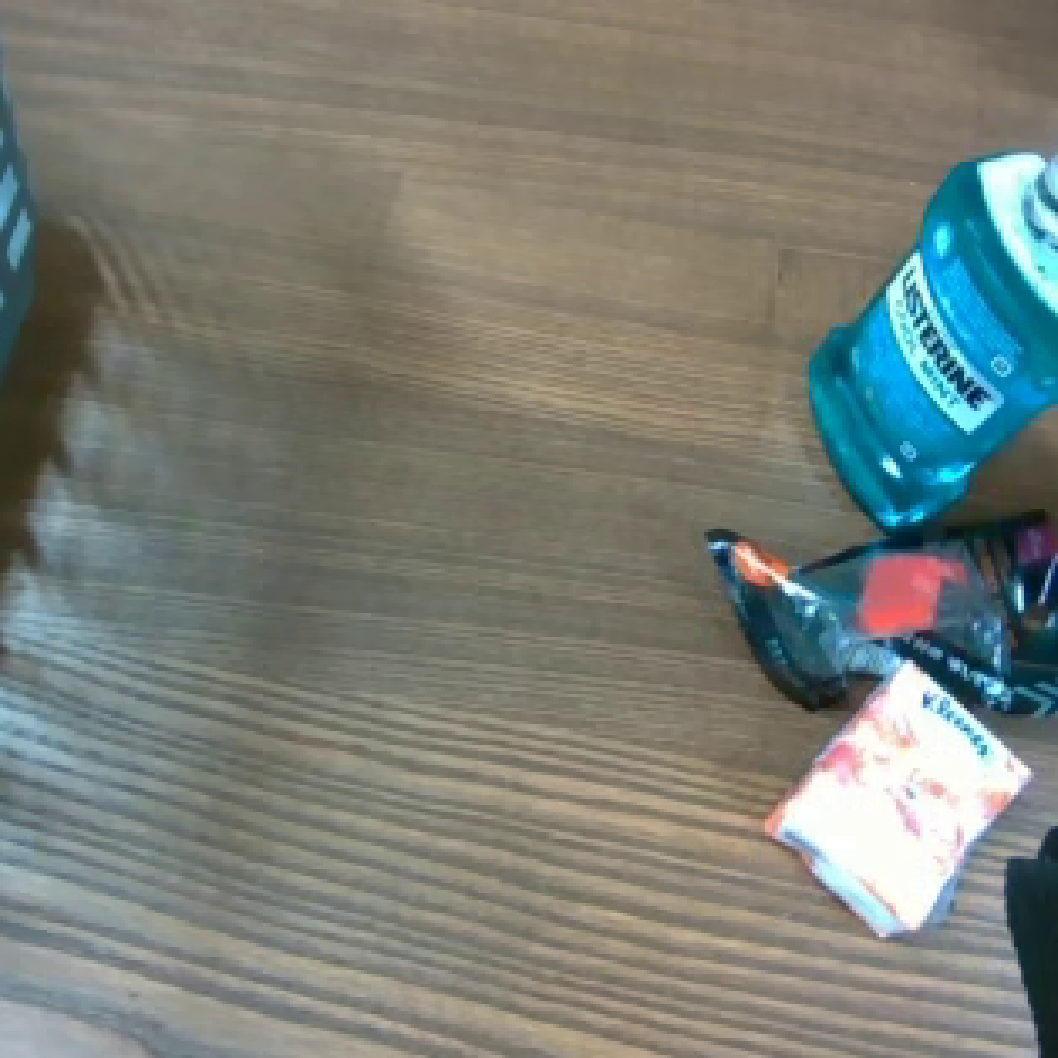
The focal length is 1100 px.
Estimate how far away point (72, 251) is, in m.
0.436
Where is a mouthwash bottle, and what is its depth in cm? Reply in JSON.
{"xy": [999, 318], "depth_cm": 31.5}
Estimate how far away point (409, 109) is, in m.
0.480
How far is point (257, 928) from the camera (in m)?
0.346
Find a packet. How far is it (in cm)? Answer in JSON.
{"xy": [918, 780], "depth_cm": 34.8}
